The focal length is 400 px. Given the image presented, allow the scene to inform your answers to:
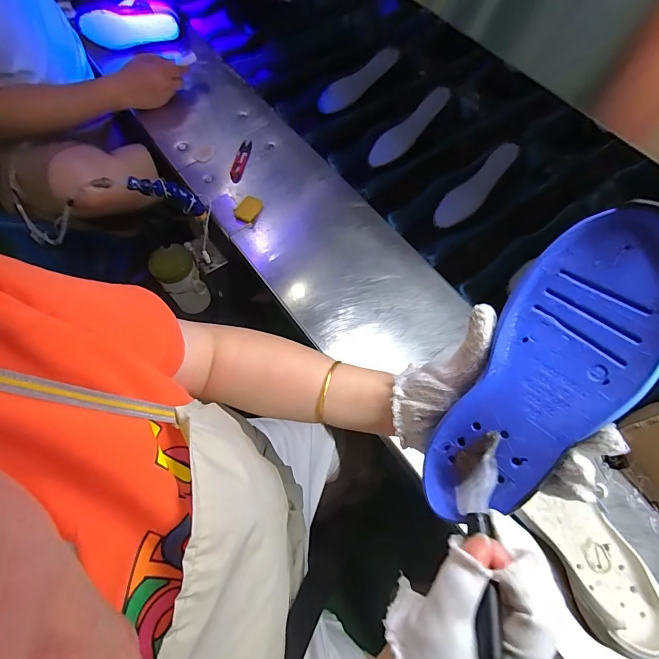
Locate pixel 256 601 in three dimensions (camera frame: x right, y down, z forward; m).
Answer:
(-0.046, 0.171, 0.253)

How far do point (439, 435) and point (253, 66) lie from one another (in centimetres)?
103.8

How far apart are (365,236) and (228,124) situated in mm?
401

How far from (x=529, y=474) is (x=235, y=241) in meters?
0.583

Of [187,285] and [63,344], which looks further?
[187,285]

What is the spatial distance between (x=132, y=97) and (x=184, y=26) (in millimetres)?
248

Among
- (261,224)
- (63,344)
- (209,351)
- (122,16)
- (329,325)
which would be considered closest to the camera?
(63,344)

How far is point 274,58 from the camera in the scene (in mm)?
981

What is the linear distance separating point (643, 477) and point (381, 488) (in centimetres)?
75.4

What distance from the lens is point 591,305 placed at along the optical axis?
0.254m

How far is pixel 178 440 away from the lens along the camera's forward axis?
251 mm

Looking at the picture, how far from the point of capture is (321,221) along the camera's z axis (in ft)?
2.332

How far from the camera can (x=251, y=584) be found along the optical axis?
249mm

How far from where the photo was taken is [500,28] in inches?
15.90

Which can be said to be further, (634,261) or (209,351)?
(209,351)

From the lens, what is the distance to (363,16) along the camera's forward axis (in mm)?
1062

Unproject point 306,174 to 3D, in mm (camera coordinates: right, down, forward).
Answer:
(-45, -291, 756)

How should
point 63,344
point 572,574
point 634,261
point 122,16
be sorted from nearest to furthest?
1. point 63,344
2. point 634,261
3. point 572,574
4. point 122,16

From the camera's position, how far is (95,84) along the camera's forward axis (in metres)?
0.765

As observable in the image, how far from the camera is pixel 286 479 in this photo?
482 millimetres

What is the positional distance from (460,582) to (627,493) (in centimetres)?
42.5

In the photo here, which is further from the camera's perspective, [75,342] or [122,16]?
[122,16]

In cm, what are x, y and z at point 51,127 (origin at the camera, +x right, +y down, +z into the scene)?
(-54.7, -39.7, 78.8)
